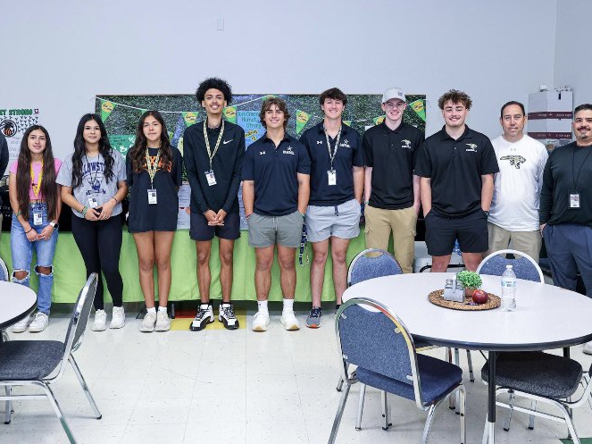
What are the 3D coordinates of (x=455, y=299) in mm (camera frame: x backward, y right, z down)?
(-2586, 721, 351)

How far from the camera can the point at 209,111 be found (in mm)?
4239

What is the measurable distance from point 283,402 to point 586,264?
7.49 feet

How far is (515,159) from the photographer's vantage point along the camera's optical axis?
4.11 meters

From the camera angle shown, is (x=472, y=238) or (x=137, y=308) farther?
(x=137, y=308)

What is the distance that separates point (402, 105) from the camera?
4.29 metres

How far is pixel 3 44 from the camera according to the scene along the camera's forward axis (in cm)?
602

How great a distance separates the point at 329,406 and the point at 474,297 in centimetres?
106

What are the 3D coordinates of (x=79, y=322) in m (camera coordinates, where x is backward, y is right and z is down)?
(-2.54, -0.99, 0.46)

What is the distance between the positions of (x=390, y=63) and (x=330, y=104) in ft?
7.63

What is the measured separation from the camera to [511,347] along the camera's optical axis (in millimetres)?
2060

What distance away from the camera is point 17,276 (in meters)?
4.25

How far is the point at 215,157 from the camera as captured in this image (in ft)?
13.9

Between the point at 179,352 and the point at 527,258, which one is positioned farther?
the point at 179,352

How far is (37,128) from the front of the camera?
4125 millimetres

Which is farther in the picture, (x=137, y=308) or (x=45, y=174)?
(x=137, y=308)

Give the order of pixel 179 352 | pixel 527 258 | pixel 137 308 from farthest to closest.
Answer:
1. pixel 137 308
2. pixel 179 352
3. pixel 527 258

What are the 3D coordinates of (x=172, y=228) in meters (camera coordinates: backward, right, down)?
(-4.28, -0.94, 0.05)

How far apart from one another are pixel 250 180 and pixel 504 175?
184cm

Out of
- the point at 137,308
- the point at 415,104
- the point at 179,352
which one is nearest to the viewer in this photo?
the point at 179,352

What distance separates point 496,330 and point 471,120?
4.67 m

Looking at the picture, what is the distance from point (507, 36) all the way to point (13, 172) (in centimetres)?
527

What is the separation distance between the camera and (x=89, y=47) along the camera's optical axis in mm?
6043
